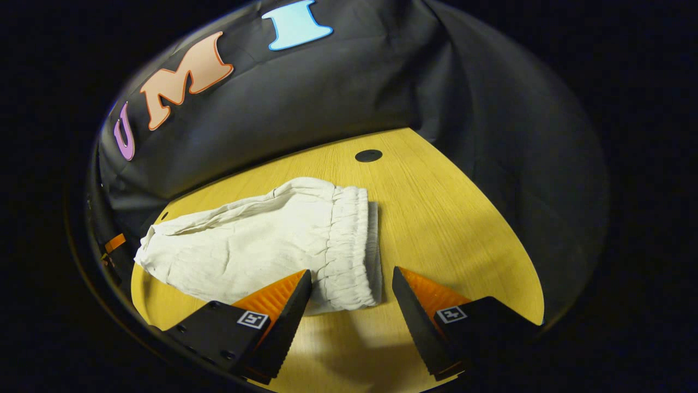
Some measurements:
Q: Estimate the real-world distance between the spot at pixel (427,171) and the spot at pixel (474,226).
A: 14.7 cm
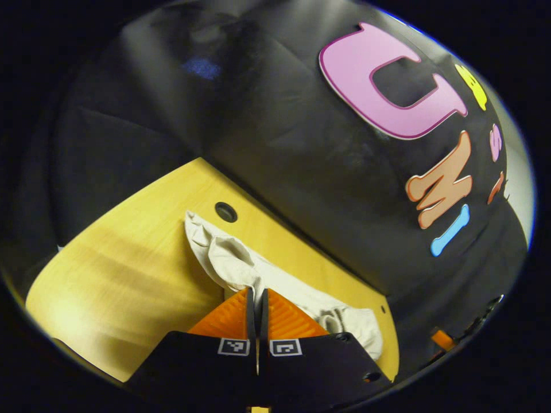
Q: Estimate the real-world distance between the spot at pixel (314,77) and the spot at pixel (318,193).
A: 28.6 cm
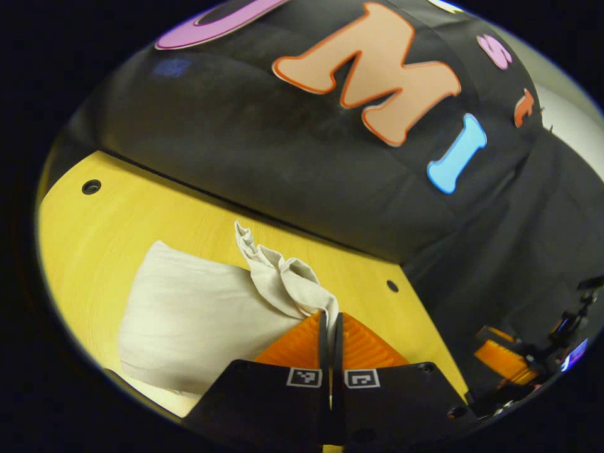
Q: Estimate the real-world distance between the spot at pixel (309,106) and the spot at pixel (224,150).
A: 17.7 cm
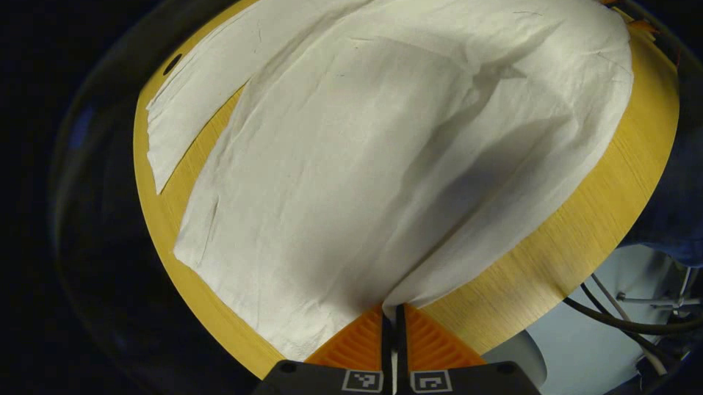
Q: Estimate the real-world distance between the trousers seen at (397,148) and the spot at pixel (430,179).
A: 2.6 cm
